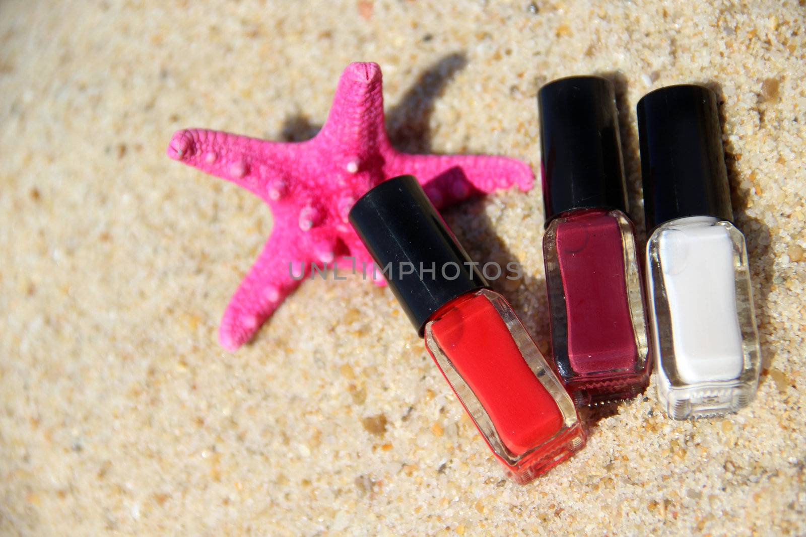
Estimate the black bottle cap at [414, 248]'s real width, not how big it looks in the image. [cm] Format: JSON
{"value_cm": 1.5}
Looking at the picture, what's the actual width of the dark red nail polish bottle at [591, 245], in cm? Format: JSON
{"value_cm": 1.7}
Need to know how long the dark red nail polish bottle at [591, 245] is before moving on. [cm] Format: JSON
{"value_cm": 6.2}
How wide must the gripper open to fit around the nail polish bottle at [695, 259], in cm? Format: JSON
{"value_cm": 1.9}
